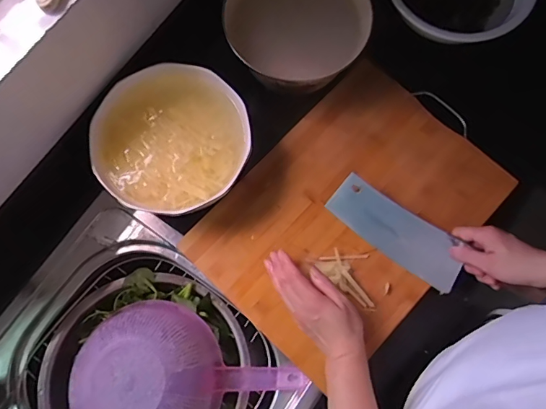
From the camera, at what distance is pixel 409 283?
0.611 m

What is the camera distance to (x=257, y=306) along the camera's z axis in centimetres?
59.7

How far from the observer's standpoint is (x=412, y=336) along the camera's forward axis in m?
0.623

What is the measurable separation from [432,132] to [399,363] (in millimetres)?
329

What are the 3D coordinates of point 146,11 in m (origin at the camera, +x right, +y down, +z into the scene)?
(-0.175, -0.268, 0.616)

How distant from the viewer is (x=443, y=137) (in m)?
0.644

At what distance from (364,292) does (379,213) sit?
0.107m

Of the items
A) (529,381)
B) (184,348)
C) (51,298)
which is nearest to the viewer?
(529,381)

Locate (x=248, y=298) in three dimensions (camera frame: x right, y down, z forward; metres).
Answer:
(-0.033, 0.126, 0.601)

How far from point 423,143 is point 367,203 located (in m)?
0.129

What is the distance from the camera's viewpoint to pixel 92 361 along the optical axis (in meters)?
0.557

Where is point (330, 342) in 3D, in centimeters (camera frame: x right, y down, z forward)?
(6.8, 16.2, 53.2)

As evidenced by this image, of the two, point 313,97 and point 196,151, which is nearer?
point 196,151

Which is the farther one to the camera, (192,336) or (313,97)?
(313,97)

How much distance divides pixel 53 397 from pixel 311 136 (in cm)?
51.0

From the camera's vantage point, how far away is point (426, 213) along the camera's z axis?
65.7 cm

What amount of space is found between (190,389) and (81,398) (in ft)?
0.426

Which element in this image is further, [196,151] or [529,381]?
[196,151]

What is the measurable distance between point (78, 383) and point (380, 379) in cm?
38.9

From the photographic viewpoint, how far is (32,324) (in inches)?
24.63

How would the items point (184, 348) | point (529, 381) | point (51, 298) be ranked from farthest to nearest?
point (51, 298)
point (184, 348)
point (529, 381)

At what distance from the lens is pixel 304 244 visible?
61.8 cm

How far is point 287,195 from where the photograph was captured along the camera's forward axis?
2.086 ft
